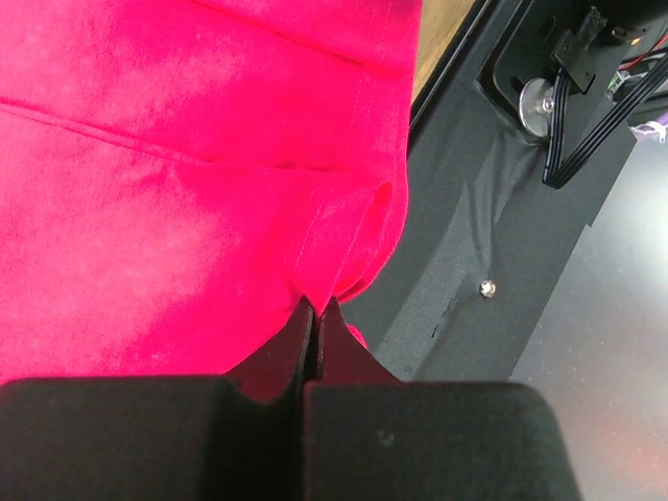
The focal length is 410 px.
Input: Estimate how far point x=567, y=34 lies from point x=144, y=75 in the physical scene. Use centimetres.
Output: 20.6
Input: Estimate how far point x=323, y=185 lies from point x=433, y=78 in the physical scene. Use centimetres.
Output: 8.2
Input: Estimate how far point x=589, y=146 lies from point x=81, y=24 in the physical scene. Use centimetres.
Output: 20.8
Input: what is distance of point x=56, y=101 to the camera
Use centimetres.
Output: 13.5
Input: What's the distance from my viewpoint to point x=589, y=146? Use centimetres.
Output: 18.5
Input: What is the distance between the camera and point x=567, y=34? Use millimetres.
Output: 210
